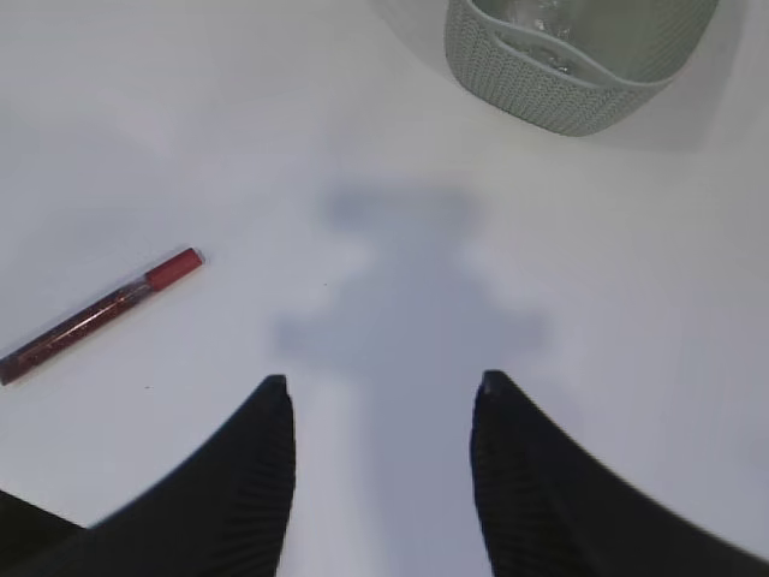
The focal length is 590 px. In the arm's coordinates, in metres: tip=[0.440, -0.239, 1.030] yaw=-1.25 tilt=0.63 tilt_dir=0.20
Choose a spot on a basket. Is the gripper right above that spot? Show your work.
Basket: pixel (629, 47)
Going straight down, the gripper lands at: (340, 385)
Offset right in the picture ~ 0.214 m
Offset up in the picture ~ 0.244 m
Picture right, in the arm's axes = (cos(yaw), sin(yaw)) = (cos(-1.25), sin(-1.25)) = (0.315, -0.949)
Picture up, in the arm's axes = (-sin(yaw), cos(yaw)) = (0.949, 0.315)
Move = offset right * picture right + offset up * picture up = 0.214 * (0.315, -0.949) + 0.244 * (0.949, 0.315) = (0.299, -0.126) m
New position = tip + move = (0.440, -0.239) + (0.299, -0.126) = (0.739, -0.365) m
Length of the move = sqrt(0.299**2 + (-0.126)**2) = 0.324 m
Lined up (within 0.02 m)? 0.324 >= 0.02, so no
